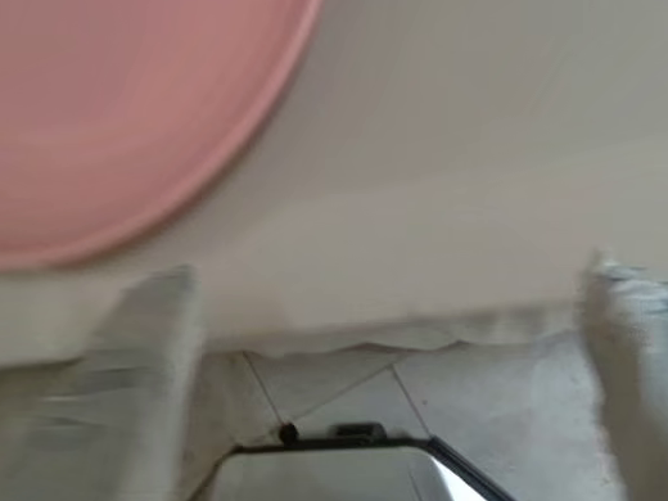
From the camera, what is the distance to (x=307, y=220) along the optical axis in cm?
23.7

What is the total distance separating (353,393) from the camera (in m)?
1.154

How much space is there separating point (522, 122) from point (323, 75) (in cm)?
5.7

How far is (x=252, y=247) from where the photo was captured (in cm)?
24.1

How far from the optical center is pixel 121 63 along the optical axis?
257mm

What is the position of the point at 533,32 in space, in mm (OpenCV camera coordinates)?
(52, -56, 223)

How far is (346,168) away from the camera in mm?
235

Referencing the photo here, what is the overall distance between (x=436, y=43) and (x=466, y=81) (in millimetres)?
14

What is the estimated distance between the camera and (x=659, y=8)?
215 millimetres

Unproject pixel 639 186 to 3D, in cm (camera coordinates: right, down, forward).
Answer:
(7.8, -1.6, 21.3)

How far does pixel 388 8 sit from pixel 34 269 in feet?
0.438

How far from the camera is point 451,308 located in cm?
22.4

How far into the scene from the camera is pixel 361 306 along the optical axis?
0.757ft

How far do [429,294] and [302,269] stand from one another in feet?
0.122

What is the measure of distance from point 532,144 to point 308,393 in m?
0.986

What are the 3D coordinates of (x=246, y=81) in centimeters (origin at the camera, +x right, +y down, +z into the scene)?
(-2.5, -4.7, 24.0)

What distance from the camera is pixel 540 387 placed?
1.079 meters

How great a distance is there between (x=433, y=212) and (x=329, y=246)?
0.100 ft
